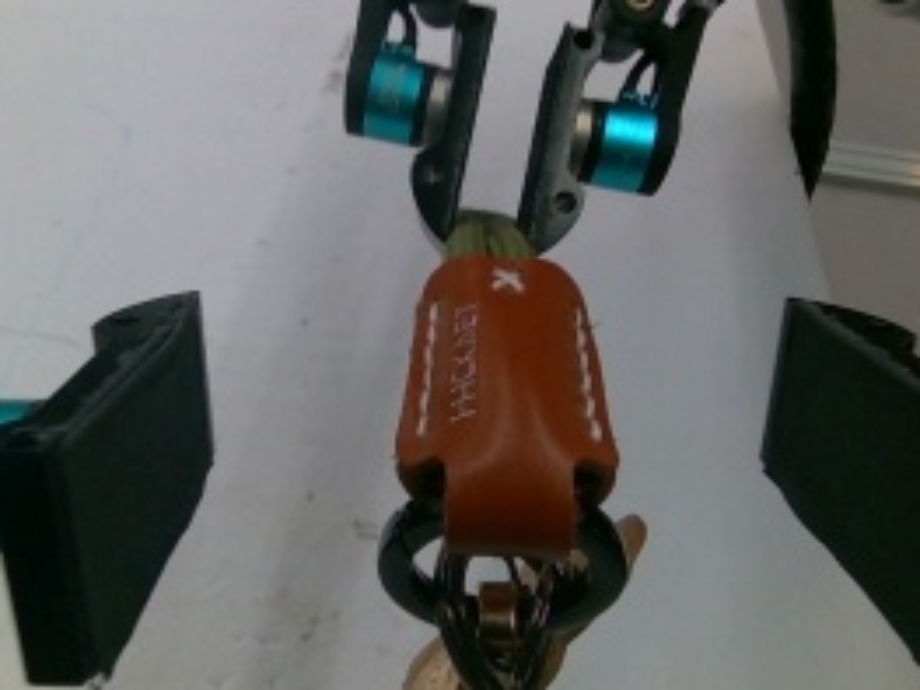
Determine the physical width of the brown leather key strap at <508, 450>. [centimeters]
2.2 centimeters
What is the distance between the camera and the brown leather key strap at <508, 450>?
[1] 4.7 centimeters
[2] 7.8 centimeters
[2] 7.8 centimeters
